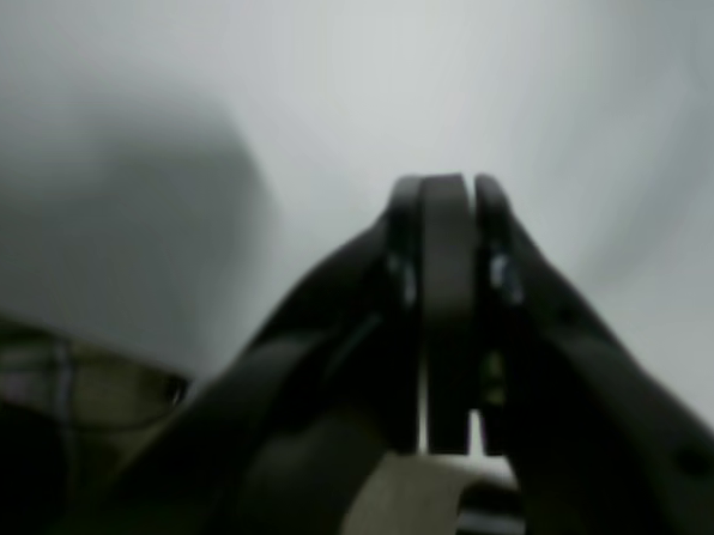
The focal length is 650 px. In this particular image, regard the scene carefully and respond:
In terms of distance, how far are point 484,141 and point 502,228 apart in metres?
0.099

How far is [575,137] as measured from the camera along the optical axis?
0.585ft

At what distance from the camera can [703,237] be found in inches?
6.57

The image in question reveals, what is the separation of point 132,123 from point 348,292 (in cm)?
16.9

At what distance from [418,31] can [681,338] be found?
4.64 inches

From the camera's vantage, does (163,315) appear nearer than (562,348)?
No

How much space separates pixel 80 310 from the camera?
0.761 ft

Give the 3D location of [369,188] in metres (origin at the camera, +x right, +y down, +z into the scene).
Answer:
(0.004, -0.024, 0.199)

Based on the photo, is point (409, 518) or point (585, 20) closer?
point (585, 20)

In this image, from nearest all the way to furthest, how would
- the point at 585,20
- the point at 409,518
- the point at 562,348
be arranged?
1. the point at 562,348
2. the point at 585,20
3. the point at 409,518

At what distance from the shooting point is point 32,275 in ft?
0.786

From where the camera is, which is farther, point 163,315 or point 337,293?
point 163,315

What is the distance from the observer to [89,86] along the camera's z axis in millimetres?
235

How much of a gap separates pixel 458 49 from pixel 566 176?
51 mm

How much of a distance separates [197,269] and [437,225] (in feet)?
0.446

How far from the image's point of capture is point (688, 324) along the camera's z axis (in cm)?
16.8

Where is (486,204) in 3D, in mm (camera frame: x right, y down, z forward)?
(21, -10, 100)

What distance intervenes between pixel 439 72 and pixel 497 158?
0.032 metres

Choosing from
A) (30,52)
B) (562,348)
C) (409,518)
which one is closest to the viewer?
(562,348)

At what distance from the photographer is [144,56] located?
0.228 metres

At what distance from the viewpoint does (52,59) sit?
0.241m

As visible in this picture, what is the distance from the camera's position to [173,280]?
22.1cm

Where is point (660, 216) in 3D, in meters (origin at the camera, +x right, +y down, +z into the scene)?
(0.084, -0.014, 0.170)
